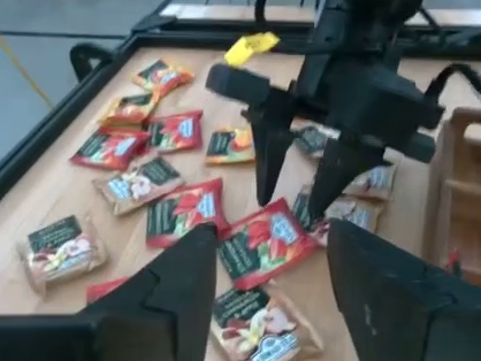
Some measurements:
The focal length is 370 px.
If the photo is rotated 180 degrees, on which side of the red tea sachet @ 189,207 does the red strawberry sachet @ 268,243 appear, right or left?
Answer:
left
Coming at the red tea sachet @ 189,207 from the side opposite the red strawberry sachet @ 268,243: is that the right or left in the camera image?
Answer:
left
